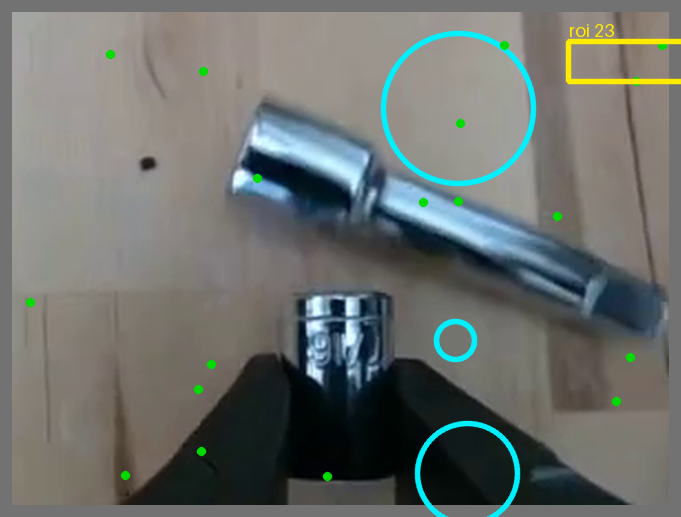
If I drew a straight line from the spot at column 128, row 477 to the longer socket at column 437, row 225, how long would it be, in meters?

0.06

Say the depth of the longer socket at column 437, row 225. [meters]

0.10

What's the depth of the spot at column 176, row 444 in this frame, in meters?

0.11

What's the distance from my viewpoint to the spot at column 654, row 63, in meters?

0.13

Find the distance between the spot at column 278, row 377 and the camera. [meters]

0.10

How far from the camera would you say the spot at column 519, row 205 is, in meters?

0.12

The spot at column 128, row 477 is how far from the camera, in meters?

0.11

